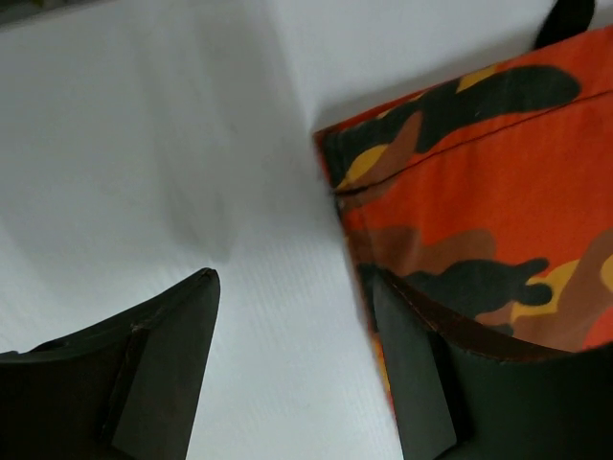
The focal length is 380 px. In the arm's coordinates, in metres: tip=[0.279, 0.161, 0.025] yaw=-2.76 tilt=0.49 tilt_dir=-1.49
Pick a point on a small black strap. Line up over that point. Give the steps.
Small black strap: at (569, 18)
Where the gripper would land: (290, 259)
Offset right in the image ≈ 0.105 m
Offset up in the image ≈ 0.093 m
Image right, in the arm's axes = (cos(yaw), sin(yaw)) = (cos(-2.76), sin(-2.76)) = (-0.928, -0.372)
Image up, in the arm's axes = (-sin(yaw), cos(yaw)) = (0.372, -0.928)
Move = offset right * image right + offset up * image up = 0.105 * (-0.928, -0.372) + 0.093 * (0.372, -0.928) = (-0.063, -0.125) m
Goal = tip + move = (0.279, 0.161) + (-0.063, -0.125) = (0.216, 0.036) m
Length of the move = sqrt((-0.063)^2 + (-0.125)^2) = 0.140 m
Lined up to begin with (within 0.02 m)? 0.140 >= 0.02, so no
